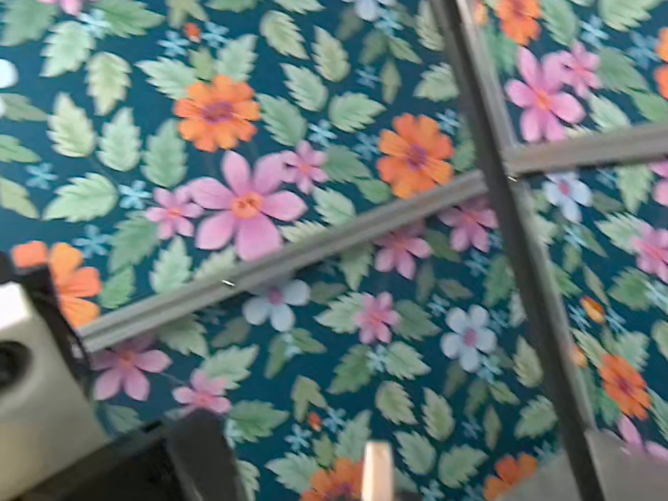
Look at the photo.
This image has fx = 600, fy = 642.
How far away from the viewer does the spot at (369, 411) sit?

roughly 84.2 centimetres

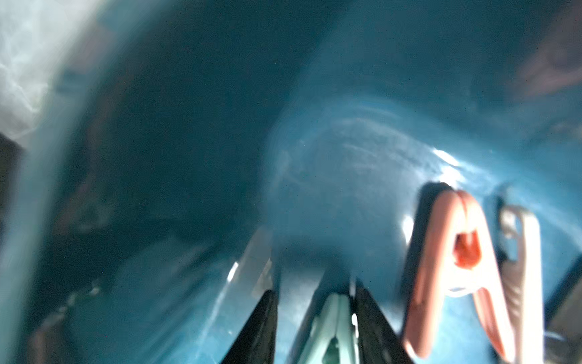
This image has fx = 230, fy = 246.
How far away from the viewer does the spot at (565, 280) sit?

roughly 7.4 centimetres

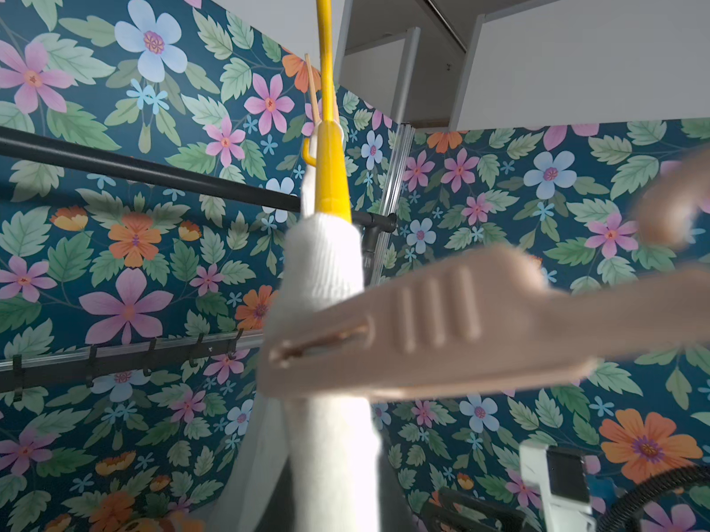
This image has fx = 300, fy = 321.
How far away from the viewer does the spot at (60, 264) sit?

roughly 39.2 centimetres

